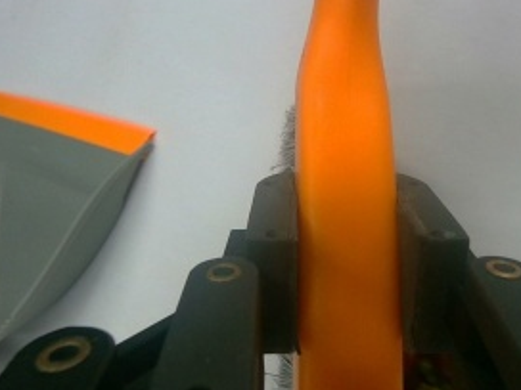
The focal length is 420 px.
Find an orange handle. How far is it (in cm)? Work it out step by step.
Position in the image: (349, 360)
Opposite edges: (299, 212), (395, 212)
Size in the image = 395 - 299 = 96 px
True size ≈ 1.9 cm
Depth = focal length · true size / size in the image = 420 · 1.9 / 96 = 8.3 cm
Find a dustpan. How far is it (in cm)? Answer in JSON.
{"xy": [22, 169], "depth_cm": 24.6}
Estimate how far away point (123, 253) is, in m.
0.20
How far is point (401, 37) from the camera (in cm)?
15.5
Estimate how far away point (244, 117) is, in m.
0.18
